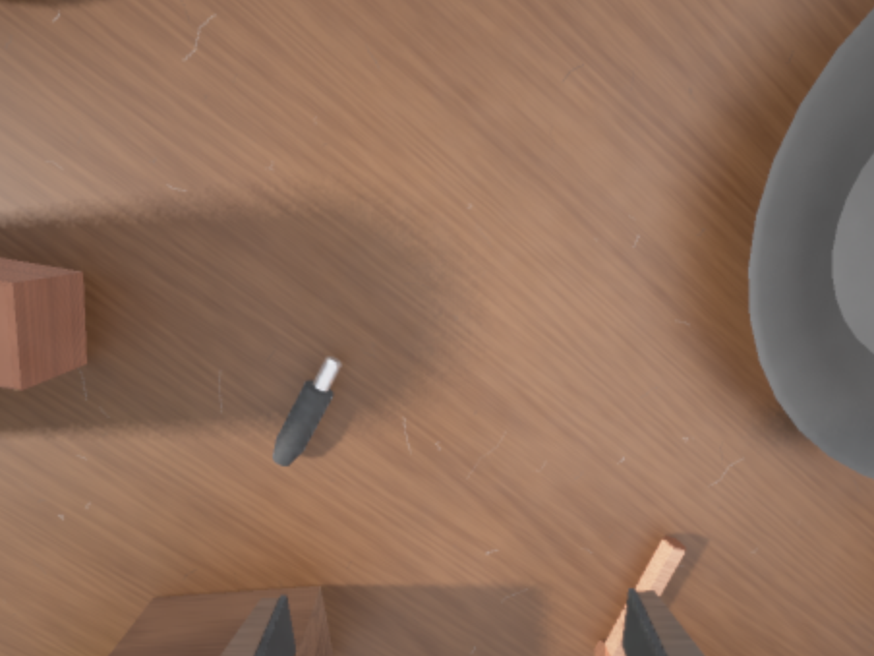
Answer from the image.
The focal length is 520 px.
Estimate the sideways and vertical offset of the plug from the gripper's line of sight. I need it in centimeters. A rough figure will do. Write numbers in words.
five centimetres left, one centimetre up

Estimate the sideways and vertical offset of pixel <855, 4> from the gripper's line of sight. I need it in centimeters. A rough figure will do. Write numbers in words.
eleven centimetres right, twelve centimetres up

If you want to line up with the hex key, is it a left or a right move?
right

